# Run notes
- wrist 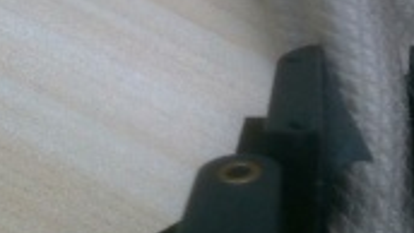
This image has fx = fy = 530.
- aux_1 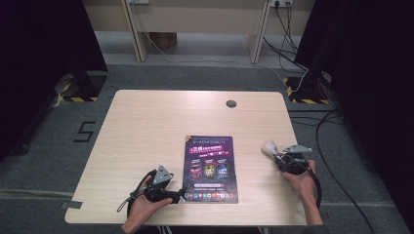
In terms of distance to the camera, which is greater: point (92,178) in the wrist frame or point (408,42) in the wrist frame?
Point (92,178) in the wrist frame.

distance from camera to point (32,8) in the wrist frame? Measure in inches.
5.3 inches.

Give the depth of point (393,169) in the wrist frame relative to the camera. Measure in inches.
3.2 inches.

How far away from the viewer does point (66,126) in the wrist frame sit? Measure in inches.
4.9 inches.

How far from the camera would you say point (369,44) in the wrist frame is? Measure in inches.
3.4 inches.

